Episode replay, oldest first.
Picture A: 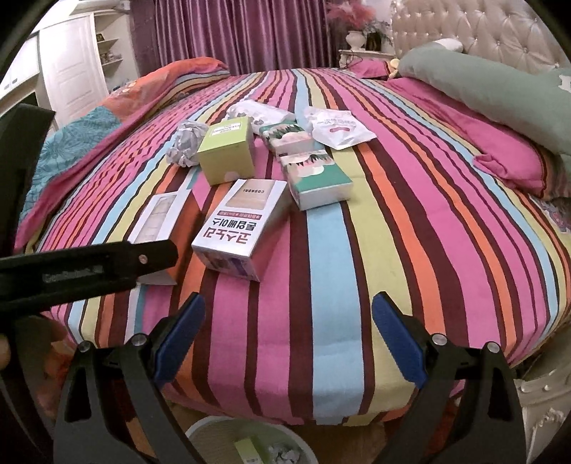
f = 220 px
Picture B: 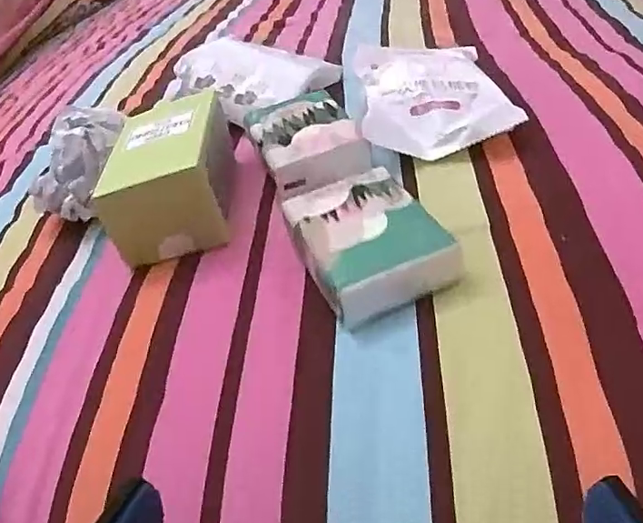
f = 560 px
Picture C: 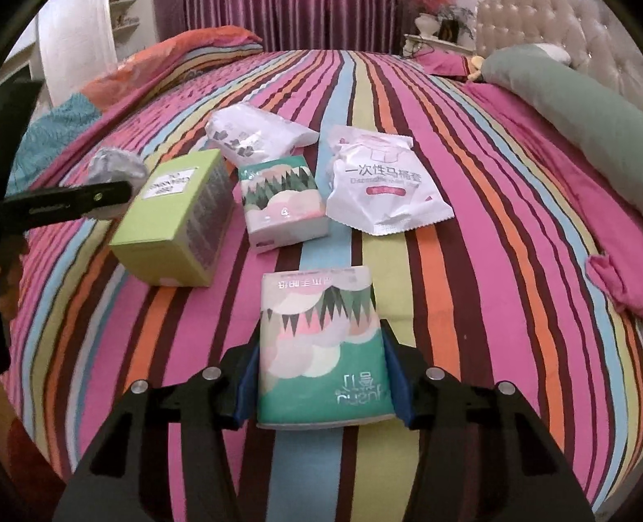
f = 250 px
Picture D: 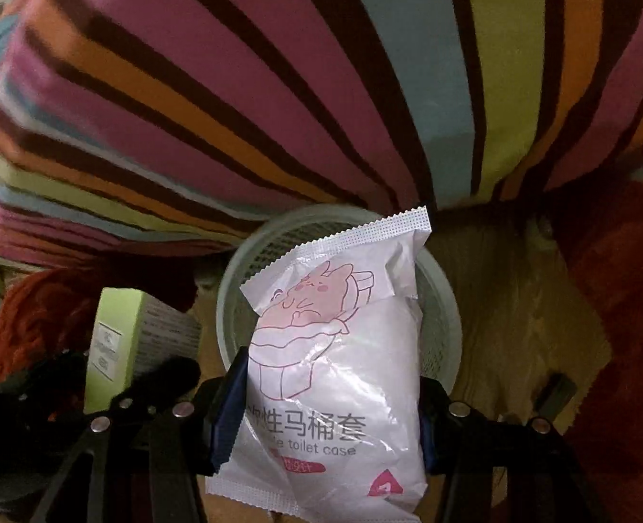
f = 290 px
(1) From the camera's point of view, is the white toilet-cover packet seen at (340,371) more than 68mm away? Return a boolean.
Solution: true
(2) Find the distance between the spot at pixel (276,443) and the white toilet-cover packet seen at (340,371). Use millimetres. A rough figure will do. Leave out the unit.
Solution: 39
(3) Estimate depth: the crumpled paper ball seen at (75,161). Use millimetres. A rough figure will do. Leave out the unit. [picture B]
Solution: 299
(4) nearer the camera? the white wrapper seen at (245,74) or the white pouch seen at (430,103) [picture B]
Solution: white pouch
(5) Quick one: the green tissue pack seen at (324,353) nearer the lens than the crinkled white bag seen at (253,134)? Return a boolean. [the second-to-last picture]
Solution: true
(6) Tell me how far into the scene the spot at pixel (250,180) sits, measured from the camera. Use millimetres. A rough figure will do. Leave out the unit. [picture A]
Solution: 182
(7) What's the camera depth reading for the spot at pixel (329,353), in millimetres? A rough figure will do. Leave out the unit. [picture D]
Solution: 102
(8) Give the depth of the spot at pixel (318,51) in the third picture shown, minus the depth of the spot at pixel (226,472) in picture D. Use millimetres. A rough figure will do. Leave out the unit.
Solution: 832
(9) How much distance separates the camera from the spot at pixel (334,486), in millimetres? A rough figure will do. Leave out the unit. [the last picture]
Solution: 84
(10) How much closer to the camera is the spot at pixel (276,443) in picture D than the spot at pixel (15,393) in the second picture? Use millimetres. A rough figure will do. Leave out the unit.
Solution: 130
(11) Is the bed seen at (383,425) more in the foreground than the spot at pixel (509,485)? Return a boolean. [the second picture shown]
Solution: false
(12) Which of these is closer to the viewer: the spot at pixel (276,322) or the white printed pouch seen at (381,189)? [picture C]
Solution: spot at pixel (276,322)
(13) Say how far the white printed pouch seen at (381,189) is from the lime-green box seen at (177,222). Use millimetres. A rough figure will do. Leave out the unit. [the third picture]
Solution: 128
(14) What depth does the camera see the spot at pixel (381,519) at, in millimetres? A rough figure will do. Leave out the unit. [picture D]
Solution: 73
